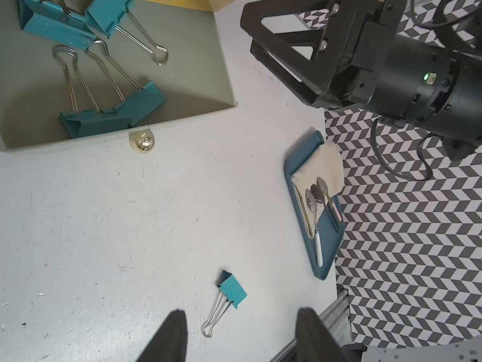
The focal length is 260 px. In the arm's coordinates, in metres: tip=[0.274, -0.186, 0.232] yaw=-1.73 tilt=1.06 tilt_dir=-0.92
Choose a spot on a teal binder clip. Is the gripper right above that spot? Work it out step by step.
Teal binder clip: at (49, 20)
Spot straight below the gripper: (39, 266)
Gap right in the picture ≈ -0.027 m (as if seen from straight overhead; perspective puts the point's pixel right of the landing spot)
Gap up in the picture ≈ 0.195 m
Picture right, in the arm's axes = (cos(yaw), sin(yaw)) = (cos(-1.73), sin(-1.73)) = (-0.159, -0.987)
Picture up, in the arm's axes = (-sin(yaw), cos(yaw)) = (0.987, -0.159)
Move = gap right × picture right + gap up × picture up = -0.027 × (-0.159, -0.987) + 0.195 × (0.987, -0.159) = (0.197, -0.004) m
Target = tip + move = (0.274, -0.186) + (0.197, -0.004) = (0.471, -0.190) m
Length of the move = √(0.197² + (-0.004)²) = 0.197 m
Lined up (within 0.02 m)? 0.197 ≥ 0.02, so no
